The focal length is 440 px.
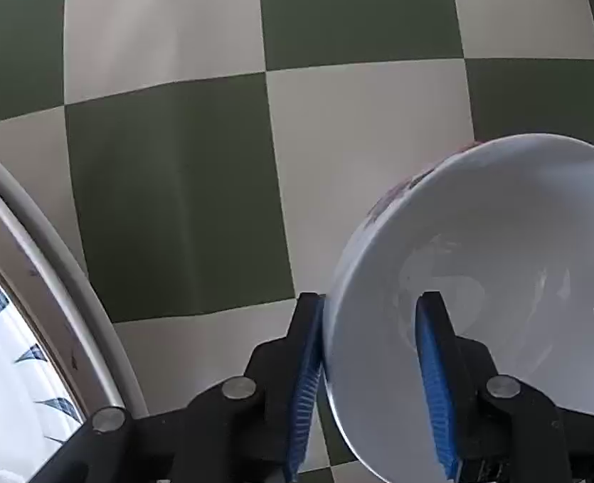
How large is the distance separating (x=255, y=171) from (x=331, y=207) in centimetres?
2.9

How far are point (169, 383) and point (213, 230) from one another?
6.3 cm

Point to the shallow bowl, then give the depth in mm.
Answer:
[506,313], 151 mm

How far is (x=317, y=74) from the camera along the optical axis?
0.472 feet

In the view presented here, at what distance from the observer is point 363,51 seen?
14.4 cm

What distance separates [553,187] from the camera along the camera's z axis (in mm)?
121

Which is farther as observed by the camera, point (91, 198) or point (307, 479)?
point (307, 479)

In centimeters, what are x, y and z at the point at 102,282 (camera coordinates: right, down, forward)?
(-7.2, 1.6, 14.9)

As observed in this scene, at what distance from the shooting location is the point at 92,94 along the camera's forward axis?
13.7cm

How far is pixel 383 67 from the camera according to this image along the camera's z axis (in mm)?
146

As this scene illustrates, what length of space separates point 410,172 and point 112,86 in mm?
113

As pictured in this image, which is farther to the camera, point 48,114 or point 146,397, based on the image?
point 146,397

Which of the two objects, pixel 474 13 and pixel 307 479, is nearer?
pixel 474 13

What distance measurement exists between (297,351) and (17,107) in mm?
134

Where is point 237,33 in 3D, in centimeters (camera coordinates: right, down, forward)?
(-2.3, -7.1, 13.9)

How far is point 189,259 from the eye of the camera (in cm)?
15.1

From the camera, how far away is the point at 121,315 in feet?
0.499

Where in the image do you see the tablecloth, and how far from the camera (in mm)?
(195, 8), 135 mm

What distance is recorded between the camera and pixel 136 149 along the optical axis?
143 millimetres
